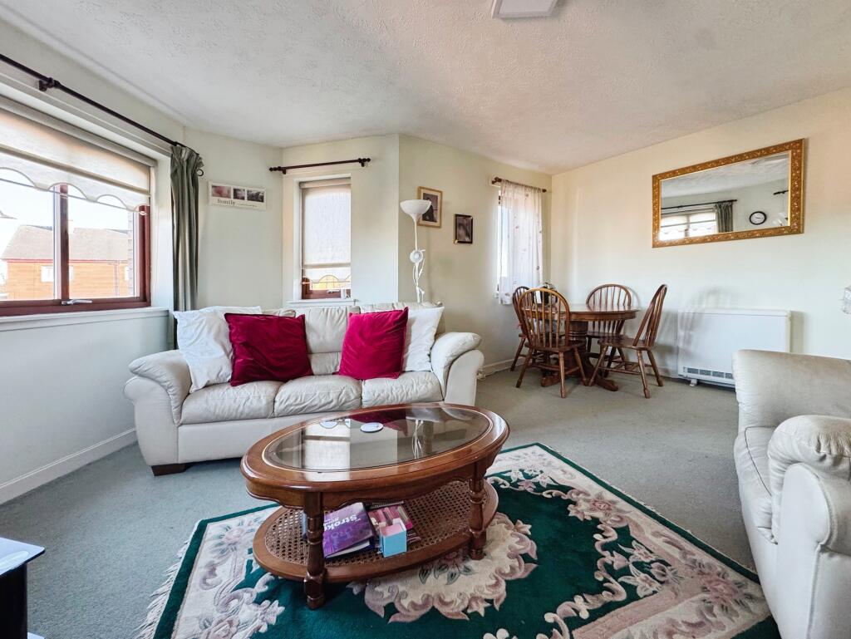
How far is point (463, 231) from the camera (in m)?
3.54
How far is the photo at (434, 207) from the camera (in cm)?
328.8
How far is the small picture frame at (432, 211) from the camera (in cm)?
328.8
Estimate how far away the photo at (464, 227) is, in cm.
354.9
